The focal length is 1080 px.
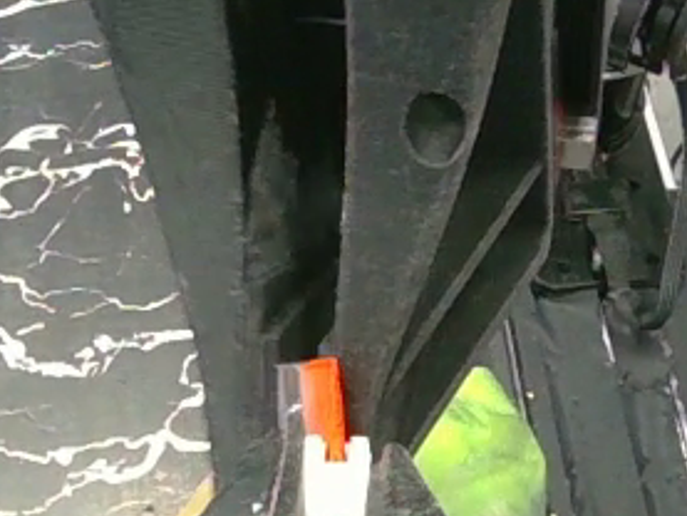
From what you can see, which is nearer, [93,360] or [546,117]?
[546,117]

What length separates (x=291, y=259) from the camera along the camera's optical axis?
0.158 m

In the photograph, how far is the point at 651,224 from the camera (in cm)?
48.5

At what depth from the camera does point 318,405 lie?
14.8 centimetres

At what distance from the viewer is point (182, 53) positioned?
14.0cm

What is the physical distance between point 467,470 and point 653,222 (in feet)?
0.797

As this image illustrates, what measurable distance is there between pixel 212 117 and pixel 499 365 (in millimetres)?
332

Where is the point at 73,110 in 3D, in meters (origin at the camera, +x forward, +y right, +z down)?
(0.533, -0.132, -0.072)

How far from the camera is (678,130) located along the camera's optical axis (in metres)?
0.530

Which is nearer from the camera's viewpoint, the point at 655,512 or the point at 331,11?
the point at 331,11

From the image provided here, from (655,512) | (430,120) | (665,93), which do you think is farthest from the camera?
(665,93)

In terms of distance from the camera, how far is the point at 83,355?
0.462 metres

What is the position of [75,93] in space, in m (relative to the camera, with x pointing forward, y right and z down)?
(0.539, -0.132, -0.081)

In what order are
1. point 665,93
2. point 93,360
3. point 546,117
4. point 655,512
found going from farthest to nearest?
point 665,93 → point 93,360 → point 655,512 → point 546,117

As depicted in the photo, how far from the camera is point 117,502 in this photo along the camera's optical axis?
42.6cm

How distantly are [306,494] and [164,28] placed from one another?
2.41 inches

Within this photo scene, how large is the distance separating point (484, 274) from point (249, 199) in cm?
5.6

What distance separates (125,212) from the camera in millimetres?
501

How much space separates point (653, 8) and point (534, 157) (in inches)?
10.25

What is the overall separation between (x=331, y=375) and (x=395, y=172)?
0.030 meters

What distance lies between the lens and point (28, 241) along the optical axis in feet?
1.619

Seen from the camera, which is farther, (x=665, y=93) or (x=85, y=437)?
(x=665, y=93)

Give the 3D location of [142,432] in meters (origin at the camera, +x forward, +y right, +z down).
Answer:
(0.442, -0.083, 0.073)
